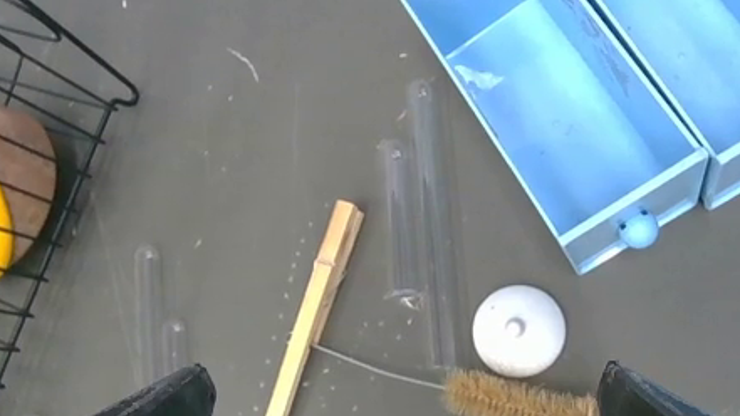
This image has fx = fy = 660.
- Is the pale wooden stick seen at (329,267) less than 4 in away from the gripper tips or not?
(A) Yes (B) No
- (B)
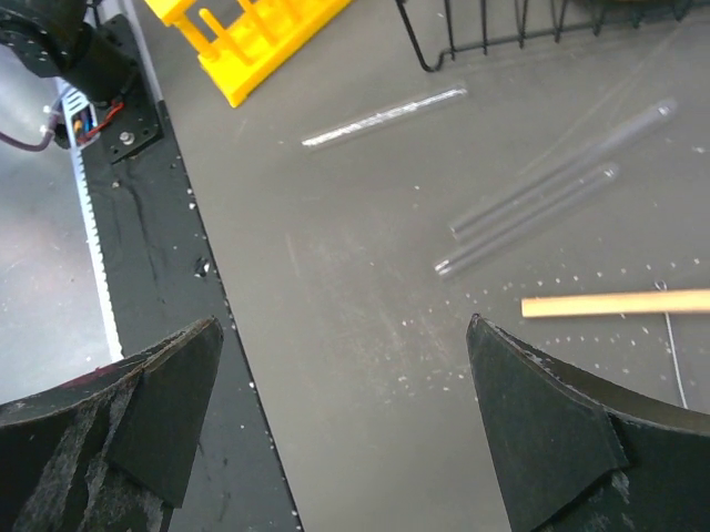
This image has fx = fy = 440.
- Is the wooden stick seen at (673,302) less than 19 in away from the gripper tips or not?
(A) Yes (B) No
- (A)
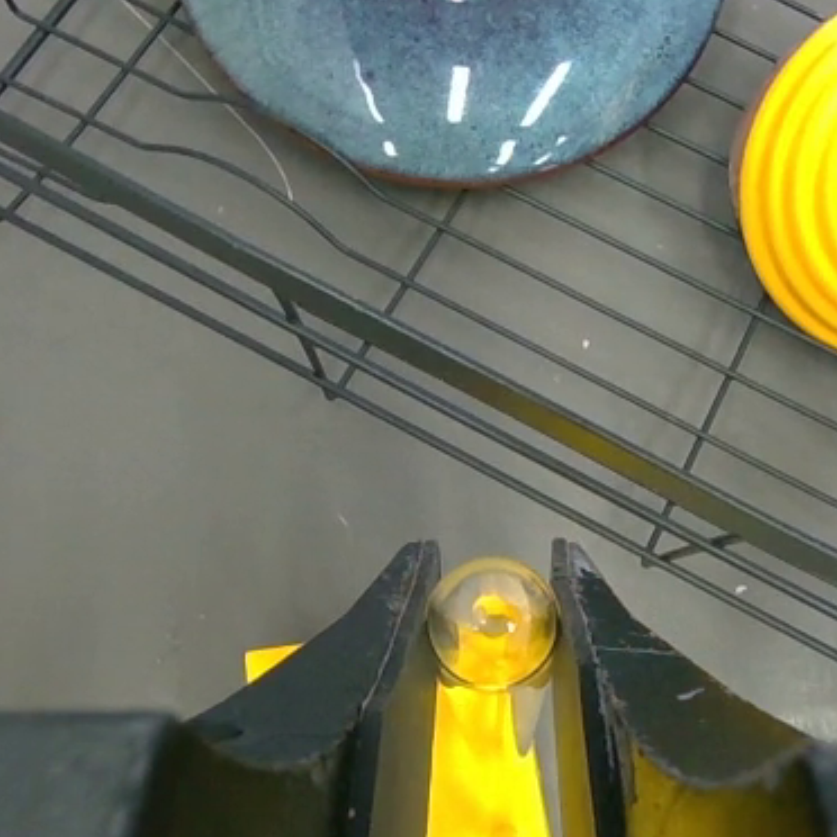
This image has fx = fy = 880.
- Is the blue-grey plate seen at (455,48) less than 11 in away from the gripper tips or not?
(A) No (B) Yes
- (B)
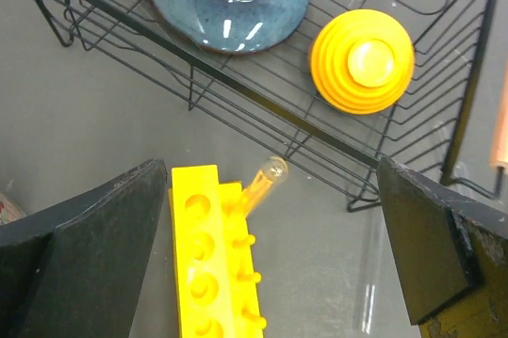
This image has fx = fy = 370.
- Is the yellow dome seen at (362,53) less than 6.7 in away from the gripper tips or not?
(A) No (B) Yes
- (A)
